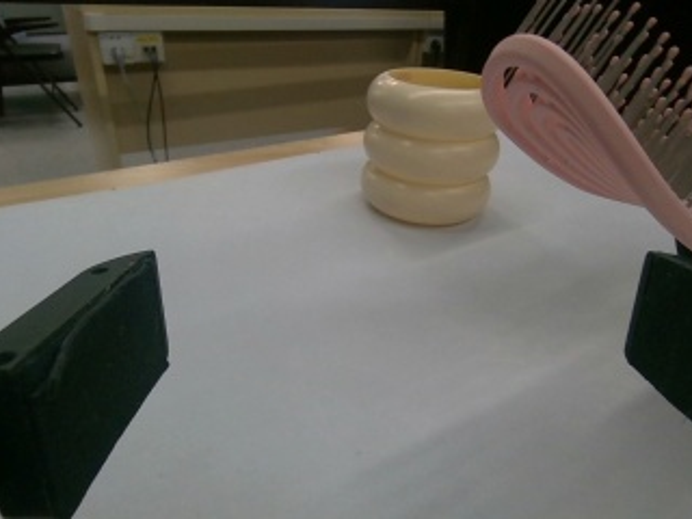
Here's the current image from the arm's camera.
What is the distance between the camera and the cup at x=429, y=148? Reply in plain English.
Answer:
It's 32.4 cm away.
Need depth of the hairbrush at x=623, y=139 from the camera. Reply in plain English.
Answer:
Approximately 12.0 cm.
I want to know how far the spot at x=169, y=271 is from the camera. Reply in plain English.
Answer:
The camera is 29.8 cm from the spot at x=169, y=271.
what depth is the spot at x=102, y=143 at
Reply in plain English.
Answer:
Close to 156.1 cm.
Between the spot at x=169, y=271 and the spot at x=662, y=403, how far is it? Reply in plain English.
Answer:
About 27.9 cm, straight-line.
How far does the spot at x=290, y=357 lie from the point of view of this shot? Reply in plain English.
Answer:
It's about 23.5 cm away.
The spot at x=241, y=282 — depth? Reply in plain English.
Answer:
Maybe 29.0 cm.
